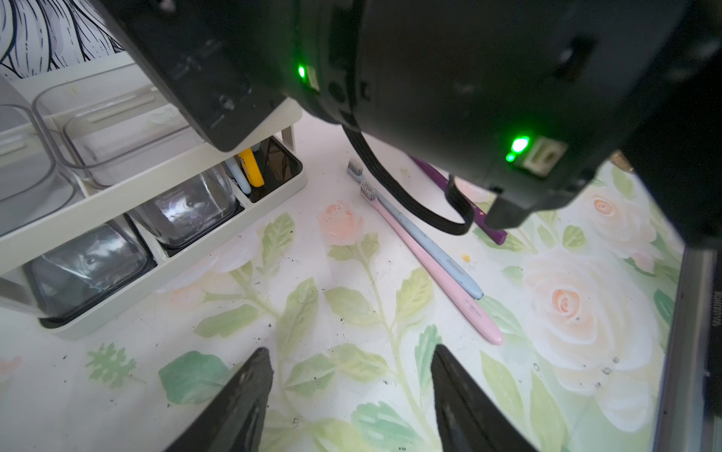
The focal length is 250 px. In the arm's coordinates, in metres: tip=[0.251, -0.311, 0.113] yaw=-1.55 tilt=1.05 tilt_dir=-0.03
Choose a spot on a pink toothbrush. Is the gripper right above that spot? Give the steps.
Pink toothbrush: pixel (475, 314)
Spot straight below the gripper: (339, 378)
Gap right in the picture ≈ 0.115 m
Gap up in the picture ≈ 0.044 m
Picture right, in the arm's axes = (cos(yaw), sin(yaw)) = (cos(-1.55), sin(-1.55)) = (0.021, -1.000)
Picture up, in the arm's axes = (-sin(yaw), cos(yaw)) = (1.000, 0.021)
Move = gap right × picture right + gap up × picture up = 0.115 × (0.021, -1.000) + 0.044 × (1.000, 0.021) = (0.046, -0.114) m
Goal = tip + move = (0.251, -0.311) + (0.046, -0.114) = (0.297, -0.425) m
Distance to move = √(0.046² + (-0.114)²) = 0.123 m
Lined up (within 0.02 m)? 0.123 ≥ 0.02, so no
